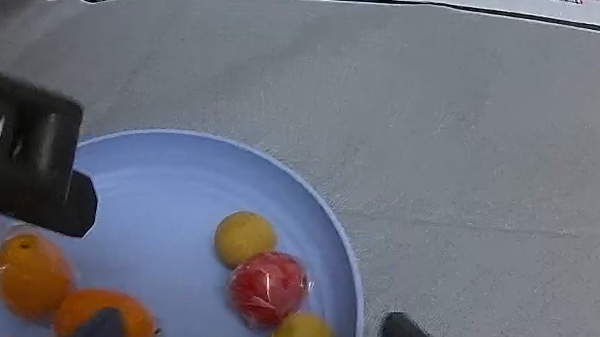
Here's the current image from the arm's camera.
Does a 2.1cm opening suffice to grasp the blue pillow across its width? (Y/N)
I can't tell, because I don't see any blue pillow.

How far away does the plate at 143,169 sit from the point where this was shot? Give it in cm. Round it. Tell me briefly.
Seen from the camera, the plate at 143,169 lies at a depth of 27cm.

